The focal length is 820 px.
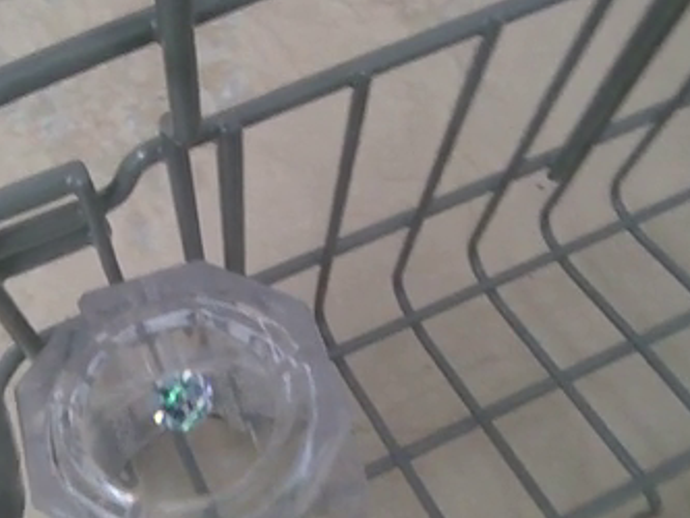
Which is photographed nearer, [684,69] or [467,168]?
[467,168]

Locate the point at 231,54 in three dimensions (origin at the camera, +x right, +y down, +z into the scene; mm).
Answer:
(-51, -89, 363)

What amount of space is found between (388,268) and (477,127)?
0.078 meters

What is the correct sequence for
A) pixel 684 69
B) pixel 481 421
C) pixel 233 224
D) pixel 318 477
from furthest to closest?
pixel 684 69 > pixel 481 421 > pixel 233 224 > pixel 318 477

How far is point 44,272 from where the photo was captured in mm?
306

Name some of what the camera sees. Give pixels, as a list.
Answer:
- corner cup [197,469]

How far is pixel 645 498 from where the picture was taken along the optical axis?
11.50 inches

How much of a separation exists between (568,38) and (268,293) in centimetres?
26.5

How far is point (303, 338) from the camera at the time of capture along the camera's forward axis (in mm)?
166

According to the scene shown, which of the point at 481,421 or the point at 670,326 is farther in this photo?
the point at 670,326

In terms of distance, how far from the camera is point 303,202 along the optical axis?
0.333 metres

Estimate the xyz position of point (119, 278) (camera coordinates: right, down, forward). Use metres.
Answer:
(-0.052, 0.004, 0.182)

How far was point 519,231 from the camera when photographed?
33.8cm

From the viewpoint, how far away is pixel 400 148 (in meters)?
0.350

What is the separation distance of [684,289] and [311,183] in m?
0.151

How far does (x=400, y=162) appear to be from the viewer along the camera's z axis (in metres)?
0.347

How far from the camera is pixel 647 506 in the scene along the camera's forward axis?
292 millimetres

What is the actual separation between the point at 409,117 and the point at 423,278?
0.075 m
